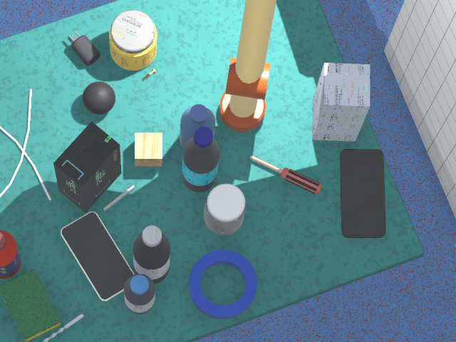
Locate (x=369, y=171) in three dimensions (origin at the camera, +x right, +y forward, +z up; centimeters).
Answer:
(24.3, 277.9, -0.1)

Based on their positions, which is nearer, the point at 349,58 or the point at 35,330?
the point at 35,330

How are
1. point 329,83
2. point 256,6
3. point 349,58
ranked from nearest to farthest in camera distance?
1. point 256,6
2. point 329,83
3. point 349,58

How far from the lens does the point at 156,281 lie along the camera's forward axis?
269.4cm

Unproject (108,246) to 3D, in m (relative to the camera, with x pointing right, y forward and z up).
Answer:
(-0.201, 2.721, -0.128)

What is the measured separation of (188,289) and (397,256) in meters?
0.36

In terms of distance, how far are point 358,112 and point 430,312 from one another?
1103 mm

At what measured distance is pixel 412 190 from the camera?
12.189 ft

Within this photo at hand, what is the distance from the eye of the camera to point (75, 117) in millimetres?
2788

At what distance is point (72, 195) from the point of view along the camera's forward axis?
8.850 feet

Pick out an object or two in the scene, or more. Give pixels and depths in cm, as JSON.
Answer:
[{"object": "phone", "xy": [97, 255], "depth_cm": 271.6}, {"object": "bottle", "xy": [139, 293], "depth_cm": 258.6}]

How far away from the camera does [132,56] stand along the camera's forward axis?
107.98 inches

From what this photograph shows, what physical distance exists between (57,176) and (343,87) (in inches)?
19.29

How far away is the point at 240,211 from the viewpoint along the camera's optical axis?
2651mm

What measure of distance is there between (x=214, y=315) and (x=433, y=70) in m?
1.02

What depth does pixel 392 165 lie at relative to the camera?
3.73 meters

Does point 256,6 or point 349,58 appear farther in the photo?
point 349,58

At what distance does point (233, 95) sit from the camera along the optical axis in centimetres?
269.2
